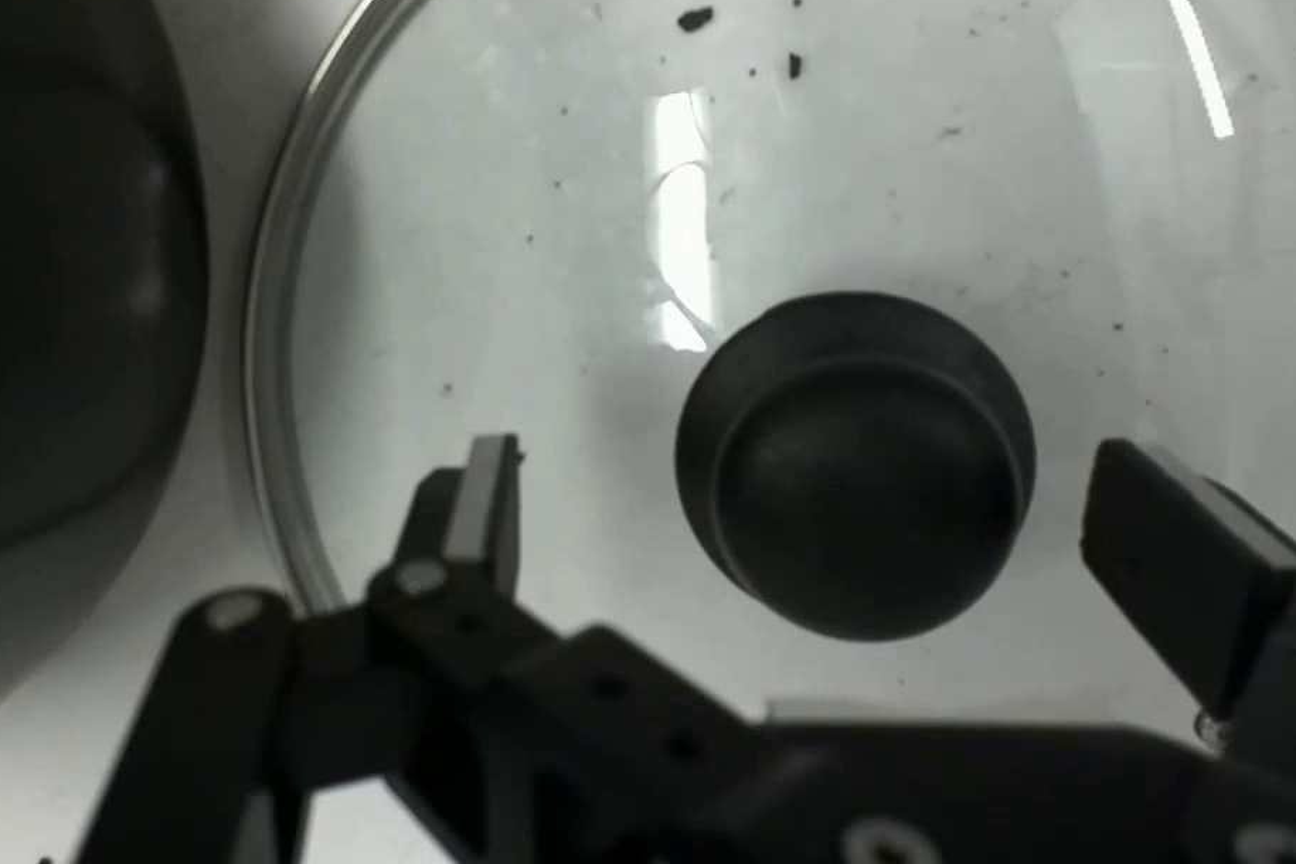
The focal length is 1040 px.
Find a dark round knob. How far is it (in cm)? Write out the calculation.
Position in the image: (857, 444)
Opposite edges: (692, 392), (1016, 531)
Span in pixels = sqrt((1016 - 692)^2 + (531 - 392)^2) = 353 px
Physical span ≈ 6.2 cm
Distance = focal length * physical span / span in pixels = 1040 * 6.2 / 353 = 18.3 cm
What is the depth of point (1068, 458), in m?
0.208
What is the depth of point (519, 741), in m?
0.093
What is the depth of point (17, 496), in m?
0.152
